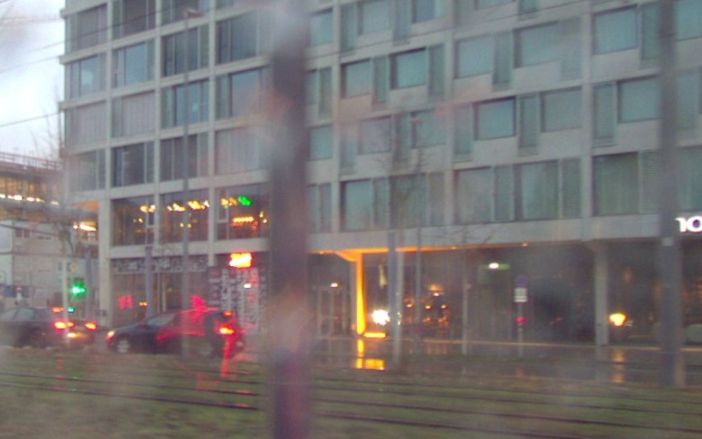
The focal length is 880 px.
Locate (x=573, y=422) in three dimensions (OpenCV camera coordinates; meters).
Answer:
(2.42, 2.22, 10.36)

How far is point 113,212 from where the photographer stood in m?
54.0

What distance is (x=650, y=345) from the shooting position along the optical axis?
125 feet

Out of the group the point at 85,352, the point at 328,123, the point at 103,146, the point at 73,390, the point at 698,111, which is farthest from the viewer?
the point at 103,146

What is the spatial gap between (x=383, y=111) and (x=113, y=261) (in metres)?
20.8

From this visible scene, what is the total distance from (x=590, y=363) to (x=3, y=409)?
24.3m

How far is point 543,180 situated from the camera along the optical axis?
32.1 metres

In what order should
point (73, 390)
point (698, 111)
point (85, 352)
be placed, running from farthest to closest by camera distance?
point (698, 111), point (85, 352), point (73, 390)

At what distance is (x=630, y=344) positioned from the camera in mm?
38287

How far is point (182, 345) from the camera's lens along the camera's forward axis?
21.1 m

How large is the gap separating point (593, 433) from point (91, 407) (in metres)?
5.75

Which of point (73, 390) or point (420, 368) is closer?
point (73, 390)

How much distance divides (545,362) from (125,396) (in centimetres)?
2199

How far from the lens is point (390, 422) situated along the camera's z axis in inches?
384

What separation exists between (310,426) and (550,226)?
3001 cm

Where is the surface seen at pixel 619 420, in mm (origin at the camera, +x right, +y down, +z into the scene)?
(2885, 2166, 10296)

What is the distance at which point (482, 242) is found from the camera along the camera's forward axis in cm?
3944

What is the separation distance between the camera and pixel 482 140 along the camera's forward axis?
1583 inches

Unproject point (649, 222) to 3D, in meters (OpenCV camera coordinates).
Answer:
(11.02, 0.21, 36.29)

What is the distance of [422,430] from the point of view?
897 cm

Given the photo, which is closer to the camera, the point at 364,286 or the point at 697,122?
the point at 697,122

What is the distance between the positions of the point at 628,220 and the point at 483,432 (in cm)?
2912

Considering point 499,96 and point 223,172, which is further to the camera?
point 223,172
